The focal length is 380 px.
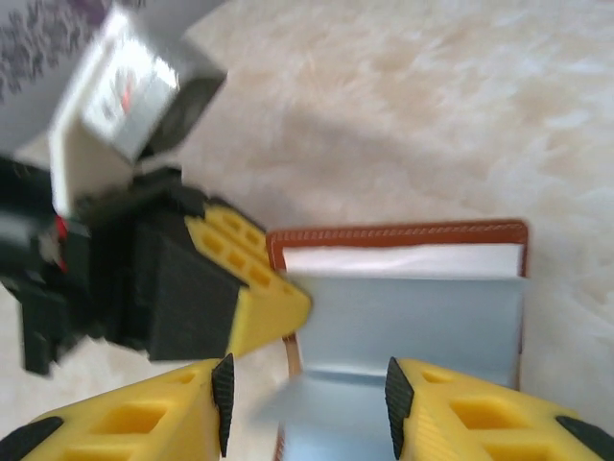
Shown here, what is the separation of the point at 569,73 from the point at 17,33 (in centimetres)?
59.2

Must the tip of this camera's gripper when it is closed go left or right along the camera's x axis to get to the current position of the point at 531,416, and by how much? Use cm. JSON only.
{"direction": "right", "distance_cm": 3.7}

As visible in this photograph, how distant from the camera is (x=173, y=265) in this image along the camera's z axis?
142mm

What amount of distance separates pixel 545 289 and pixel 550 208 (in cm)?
5.1

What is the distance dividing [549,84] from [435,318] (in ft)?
0.701

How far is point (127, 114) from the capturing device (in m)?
0.124

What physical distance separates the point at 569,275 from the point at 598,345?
0.035 metres

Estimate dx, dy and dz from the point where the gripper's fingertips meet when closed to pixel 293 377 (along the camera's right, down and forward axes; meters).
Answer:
(-0.008, 0.035, 0.092)

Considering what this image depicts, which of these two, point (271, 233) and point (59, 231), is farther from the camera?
point (271, 233)

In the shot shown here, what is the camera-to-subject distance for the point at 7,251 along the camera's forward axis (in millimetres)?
128

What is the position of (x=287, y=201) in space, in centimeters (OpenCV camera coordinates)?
(-1.4, -2.4, 27.2)

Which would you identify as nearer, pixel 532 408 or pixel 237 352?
pixel 532 408

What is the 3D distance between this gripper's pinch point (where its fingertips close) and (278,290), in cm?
6.4

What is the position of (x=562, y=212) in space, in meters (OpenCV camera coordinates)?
(0.139, -0.012, 0.203)

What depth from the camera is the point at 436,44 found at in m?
0.331

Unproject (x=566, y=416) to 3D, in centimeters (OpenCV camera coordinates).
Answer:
(4.4, 3.0, 6.3)

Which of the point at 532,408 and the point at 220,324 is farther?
the point at 220,324

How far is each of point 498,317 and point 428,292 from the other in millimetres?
27

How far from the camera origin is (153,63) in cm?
11.8

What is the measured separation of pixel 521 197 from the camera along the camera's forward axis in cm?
21.6

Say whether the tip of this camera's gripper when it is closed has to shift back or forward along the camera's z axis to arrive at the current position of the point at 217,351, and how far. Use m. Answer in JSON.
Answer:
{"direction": "forward", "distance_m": 0.058}

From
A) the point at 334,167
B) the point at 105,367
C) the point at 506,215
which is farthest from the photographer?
the point at 334,167

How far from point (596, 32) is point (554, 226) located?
18.5 centimetres

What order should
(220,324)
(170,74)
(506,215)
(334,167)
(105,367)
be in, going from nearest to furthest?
(170,74)
(220,324)
(506,215)
(105,367)
(334,167)

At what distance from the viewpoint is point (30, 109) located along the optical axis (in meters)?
0.500

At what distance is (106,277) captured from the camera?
140 mm

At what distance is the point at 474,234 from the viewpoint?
13.7 centimetres
